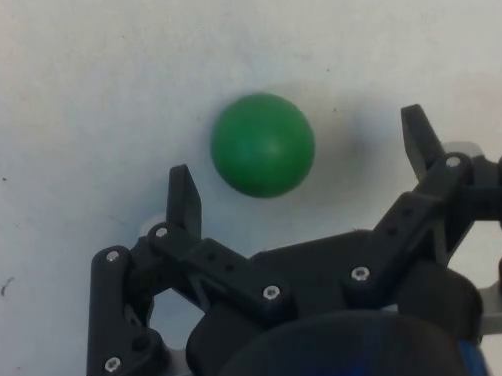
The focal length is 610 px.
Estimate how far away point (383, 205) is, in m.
0.306
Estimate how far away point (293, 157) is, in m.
0.243
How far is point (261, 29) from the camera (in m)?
0.247
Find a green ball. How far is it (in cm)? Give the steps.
Pixel: (263, 147)
Edge pixels: (226, 109), (299, 182)
Size in the image = sqrt((299 - 226)^2 + (182 - 109)^2) = 103 px
Physical size ≈ 4.3 cm
Depth = focal length * physical size / size in the image = 610 * 4.3 / 103 = 25.5 cm
